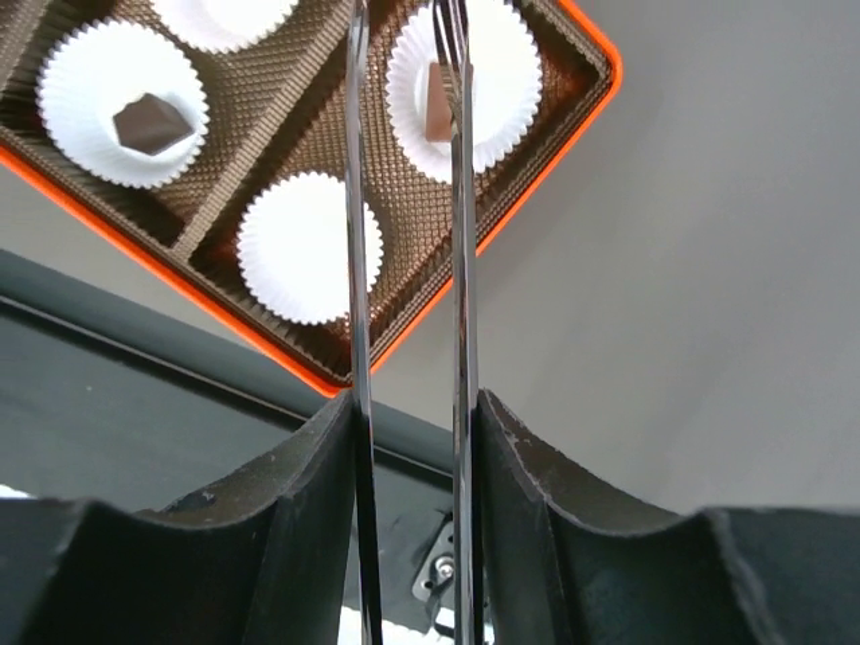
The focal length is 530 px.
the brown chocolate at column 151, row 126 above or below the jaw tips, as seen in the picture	above
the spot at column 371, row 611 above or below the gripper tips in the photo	below
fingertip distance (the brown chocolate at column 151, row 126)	0.200 metres
